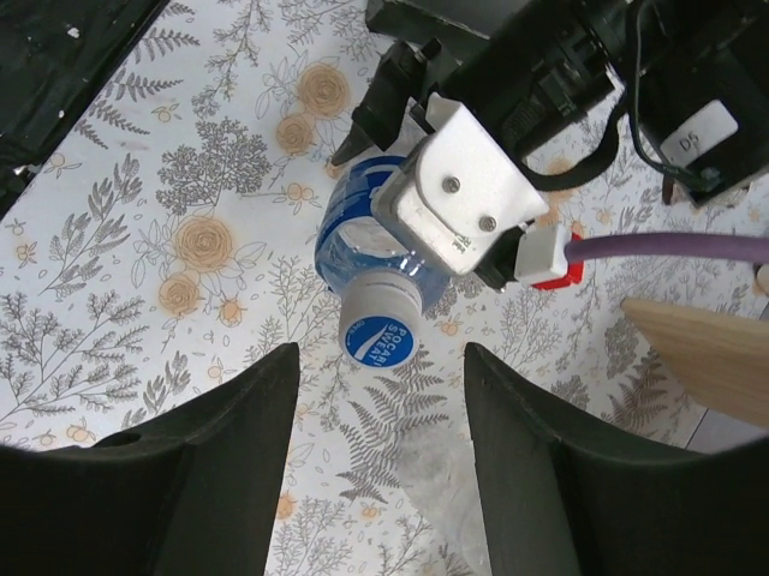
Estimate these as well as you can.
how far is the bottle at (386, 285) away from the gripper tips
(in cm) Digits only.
3.3

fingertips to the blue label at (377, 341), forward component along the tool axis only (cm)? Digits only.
1.4

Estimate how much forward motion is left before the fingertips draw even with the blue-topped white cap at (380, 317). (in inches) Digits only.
0.7

